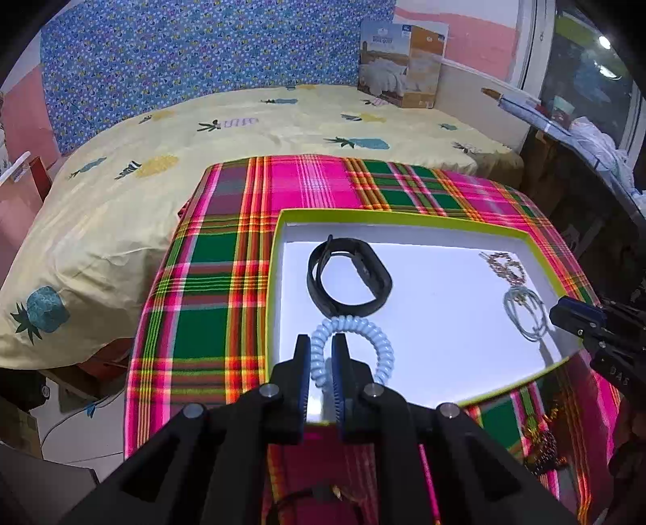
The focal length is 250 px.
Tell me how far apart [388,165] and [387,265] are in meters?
0.200

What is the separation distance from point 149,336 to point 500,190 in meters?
0.530

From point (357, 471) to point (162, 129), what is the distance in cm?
98.3

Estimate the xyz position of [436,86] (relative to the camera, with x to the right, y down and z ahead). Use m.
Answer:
(0.682, -1.115, 1.012)

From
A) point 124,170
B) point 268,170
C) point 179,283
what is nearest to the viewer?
point 179,283

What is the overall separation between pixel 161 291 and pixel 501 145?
4.581 feet

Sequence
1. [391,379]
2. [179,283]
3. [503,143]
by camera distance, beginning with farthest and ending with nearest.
1. [503,143]
2. [179,283]
3. [391,379]

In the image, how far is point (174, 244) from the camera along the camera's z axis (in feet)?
0.649

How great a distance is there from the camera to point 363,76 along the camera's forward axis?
1129 millimetres

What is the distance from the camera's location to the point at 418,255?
0.211 metres

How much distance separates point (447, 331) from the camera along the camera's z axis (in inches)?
6.47

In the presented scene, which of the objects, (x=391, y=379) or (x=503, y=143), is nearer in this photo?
(x=391, y=379)

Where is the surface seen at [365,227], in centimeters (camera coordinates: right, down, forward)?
(3.9, -4.1, 20.4)

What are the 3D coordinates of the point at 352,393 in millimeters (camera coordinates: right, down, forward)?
(11, 38, 74)

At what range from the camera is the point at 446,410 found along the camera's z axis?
6.1cm

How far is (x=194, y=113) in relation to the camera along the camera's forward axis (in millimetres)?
733

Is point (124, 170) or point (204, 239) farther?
point (124, 170)

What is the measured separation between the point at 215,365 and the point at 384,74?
1519mm

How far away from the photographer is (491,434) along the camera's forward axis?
114 mm

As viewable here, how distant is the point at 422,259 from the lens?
209mm

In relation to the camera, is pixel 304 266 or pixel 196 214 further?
pixel 196 214

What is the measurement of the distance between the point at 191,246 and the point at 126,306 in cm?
25.0

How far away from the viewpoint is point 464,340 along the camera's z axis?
0.160 m
